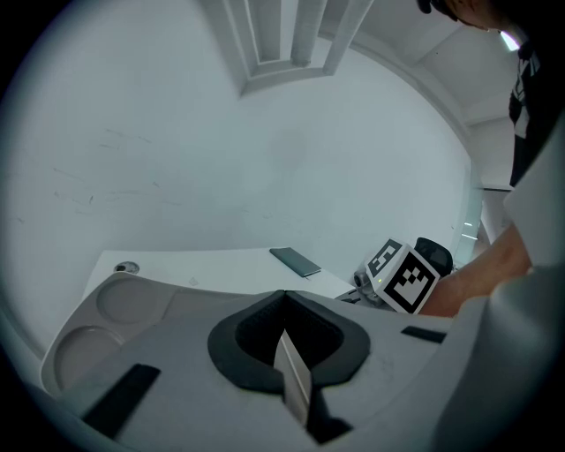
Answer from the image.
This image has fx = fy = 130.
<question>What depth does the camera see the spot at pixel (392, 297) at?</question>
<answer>104 mm</answer>
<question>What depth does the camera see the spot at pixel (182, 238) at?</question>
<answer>595 mm</answer>
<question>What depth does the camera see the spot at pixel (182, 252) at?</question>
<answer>371 mm</answer>
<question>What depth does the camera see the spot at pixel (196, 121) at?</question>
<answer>429 mm</answer>
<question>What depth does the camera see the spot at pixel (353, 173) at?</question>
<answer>742 mm</answer>
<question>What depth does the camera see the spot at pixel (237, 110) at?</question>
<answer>659 mm</answer>
